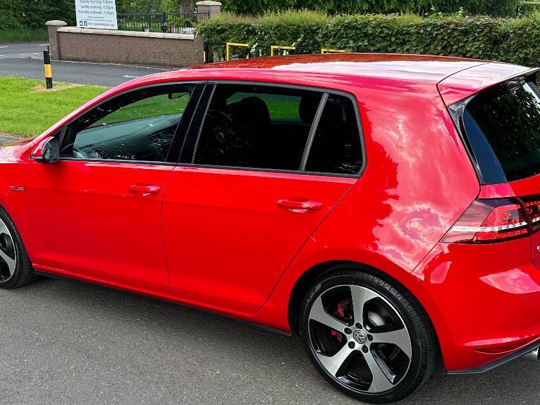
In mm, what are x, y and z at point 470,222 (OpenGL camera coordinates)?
(874, -86, -2996)

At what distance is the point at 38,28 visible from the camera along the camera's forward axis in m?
48.4

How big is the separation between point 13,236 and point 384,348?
2.82 meters

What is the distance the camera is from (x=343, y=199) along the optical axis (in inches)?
129

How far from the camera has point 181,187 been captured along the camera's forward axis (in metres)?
3.82

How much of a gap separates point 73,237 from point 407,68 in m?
2.34

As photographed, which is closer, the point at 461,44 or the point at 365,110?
the point at 365,110

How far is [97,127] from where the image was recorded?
4.53 metres

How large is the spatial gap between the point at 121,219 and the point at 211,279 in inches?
27.9

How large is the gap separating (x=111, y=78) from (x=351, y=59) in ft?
57.4

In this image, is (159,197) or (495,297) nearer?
(495,297)

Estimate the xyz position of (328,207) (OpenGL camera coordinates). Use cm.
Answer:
(28, -2, -330)

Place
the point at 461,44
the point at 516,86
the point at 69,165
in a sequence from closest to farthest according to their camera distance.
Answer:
the point at 516,86
the point at 69,165
the point at 461,44

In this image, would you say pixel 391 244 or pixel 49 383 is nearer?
pixel 391 244

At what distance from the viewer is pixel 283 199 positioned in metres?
3.43

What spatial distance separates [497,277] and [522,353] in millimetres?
427

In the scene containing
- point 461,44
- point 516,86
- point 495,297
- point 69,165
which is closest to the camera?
point 495,297

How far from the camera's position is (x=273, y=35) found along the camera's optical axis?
21.6m

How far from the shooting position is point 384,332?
328 centimetres

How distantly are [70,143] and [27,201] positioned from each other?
21.1 inches

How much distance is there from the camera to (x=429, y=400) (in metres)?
3.47

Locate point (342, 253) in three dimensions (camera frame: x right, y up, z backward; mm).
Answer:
(343, -244, -3247)

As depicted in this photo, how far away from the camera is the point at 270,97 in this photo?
372 centimetres
